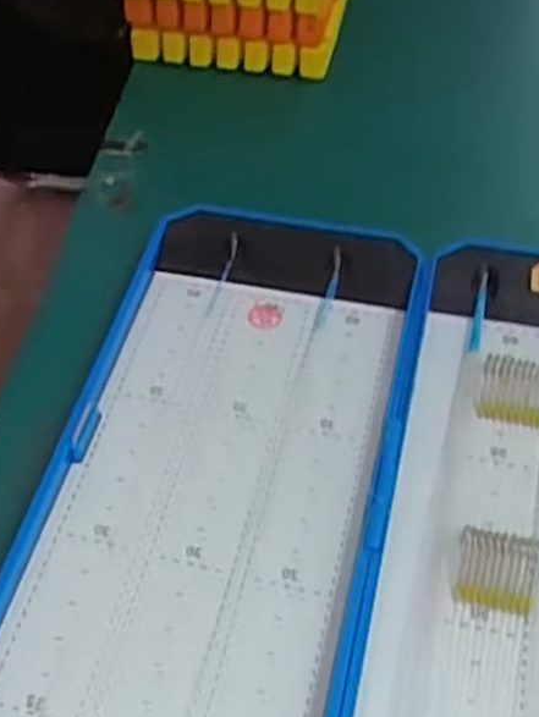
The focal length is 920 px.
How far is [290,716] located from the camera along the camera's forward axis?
0.21m

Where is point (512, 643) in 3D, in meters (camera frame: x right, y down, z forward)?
(0.058, 0.069, 0.225)

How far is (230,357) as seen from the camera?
282 millimetres

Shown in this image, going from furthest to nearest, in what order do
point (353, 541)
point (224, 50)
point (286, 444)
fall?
point (224, 50) > point (286, 444) > point (353, 541)

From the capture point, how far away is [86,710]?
20.4 cm

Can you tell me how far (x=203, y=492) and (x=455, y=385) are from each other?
0.265 ft

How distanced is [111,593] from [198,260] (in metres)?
0.12

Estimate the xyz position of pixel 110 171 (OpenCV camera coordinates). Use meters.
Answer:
(-0.060, -0.068, 0.350)

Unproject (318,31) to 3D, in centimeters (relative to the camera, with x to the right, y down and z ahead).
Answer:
(1.7, -12.4, 38.6)

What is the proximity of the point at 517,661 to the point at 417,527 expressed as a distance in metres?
0.04

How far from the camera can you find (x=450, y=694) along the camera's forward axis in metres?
0.21

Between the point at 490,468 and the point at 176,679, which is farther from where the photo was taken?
the point at 490,468

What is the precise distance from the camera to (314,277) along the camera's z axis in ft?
1.01

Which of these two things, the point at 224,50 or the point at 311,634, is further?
the point at 224,50

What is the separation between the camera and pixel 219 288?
0.999 feet

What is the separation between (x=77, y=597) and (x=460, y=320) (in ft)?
0.47

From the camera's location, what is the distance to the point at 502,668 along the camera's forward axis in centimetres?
22.0

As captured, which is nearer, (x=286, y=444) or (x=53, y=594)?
(x=53, y=594)

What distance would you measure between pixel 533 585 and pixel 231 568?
75 mm

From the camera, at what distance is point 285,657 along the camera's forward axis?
0.712 feet

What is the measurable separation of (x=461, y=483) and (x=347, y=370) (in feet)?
0.16

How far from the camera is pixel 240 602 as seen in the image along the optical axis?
0.744 ft

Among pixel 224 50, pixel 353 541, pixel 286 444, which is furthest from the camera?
pixel 224 50
